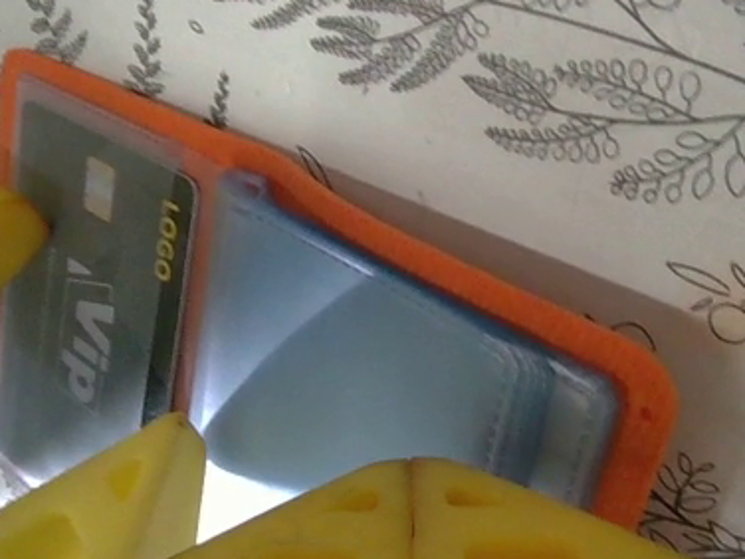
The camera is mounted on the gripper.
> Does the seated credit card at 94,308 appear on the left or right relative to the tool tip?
Left.
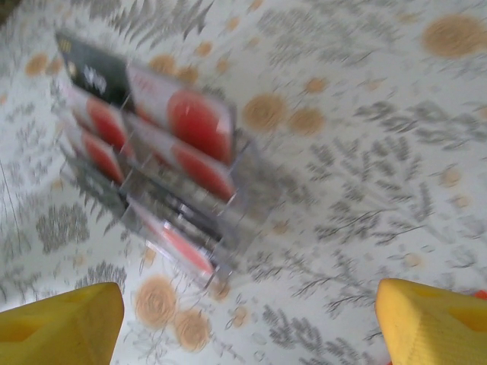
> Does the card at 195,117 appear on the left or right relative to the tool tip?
Left.
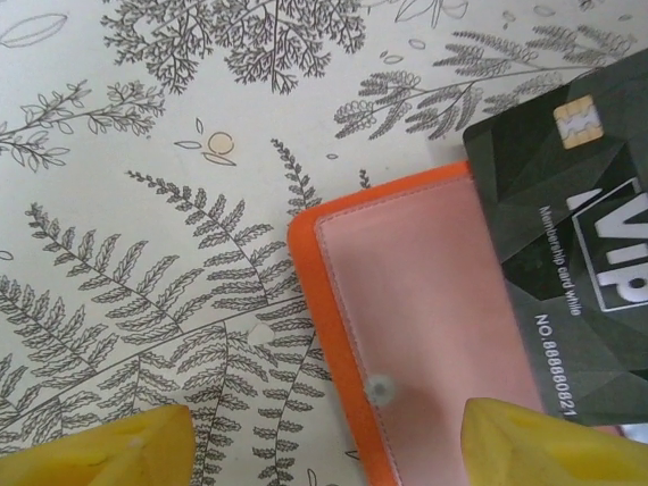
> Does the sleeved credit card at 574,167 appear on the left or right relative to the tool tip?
Right.
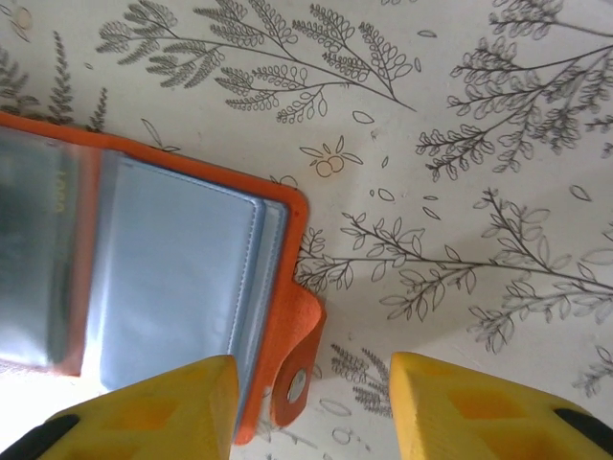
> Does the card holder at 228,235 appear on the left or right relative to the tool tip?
Left.
